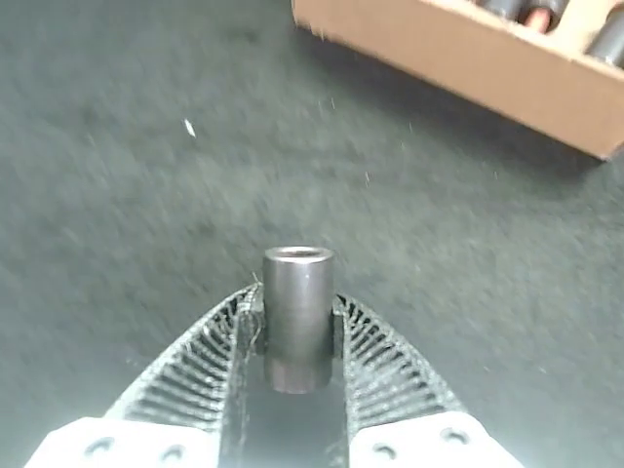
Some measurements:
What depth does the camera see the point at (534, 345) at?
151 mm
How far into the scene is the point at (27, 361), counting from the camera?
144 mm
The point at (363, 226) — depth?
167 mm
